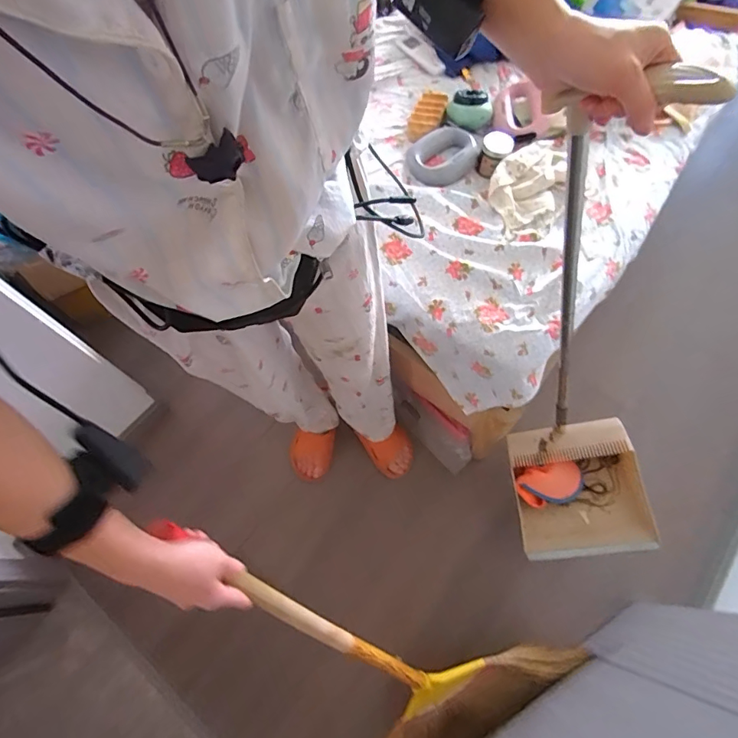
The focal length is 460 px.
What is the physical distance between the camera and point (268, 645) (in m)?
1.018

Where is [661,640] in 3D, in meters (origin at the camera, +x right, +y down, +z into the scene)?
(0.526, 0.489, 0.828)

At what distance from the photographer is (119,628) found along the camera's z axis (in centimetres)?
106.6

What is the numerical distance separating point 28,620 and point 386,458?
2.888ft

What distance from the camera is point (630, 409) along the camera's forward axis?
1.655 m

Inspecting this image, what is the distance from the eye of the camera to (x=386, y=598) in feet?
3.682

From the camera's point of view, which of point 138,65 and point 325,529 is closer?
point 138,65

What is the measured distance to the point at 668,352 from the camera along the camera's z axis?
167.4 centimetres

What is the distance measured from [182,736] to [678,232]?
7.041ft

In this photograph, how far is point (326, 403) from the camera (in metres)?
1.056

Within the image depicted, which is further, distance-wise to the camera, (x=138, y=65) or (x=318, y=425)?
(x=318, y=425)

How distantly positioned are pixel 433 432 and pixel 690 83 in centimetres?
92.9

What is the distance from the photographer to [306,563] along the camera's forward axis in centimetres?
111.2

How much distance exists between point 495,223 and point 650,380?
1167 mm

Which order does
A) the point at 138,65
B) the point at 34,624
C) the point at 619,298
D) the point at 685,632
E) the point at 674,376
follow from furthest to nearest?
1. the point at 619,298
2. the point at 674,376
3. the point at 34,624
4. the point at 685,632
5. the point at 138,65

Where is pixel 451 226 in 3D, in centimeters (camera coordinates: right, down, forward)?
(15.6, -27.0, 87.4)

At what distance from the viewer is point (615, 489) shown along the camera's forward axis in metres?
0.964

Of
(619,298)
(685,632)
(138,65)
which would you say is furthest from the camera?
(619,298)

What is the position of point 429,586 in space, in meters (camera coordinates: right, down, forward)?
(0.154, 0.549, 1.163)

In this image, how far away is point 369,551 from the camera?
1179mm

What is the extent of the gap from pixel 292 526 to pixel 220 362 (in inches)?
25.19

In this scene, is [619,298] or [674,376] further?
[619,298]

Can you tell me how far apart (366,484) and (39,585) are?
78.3 cm
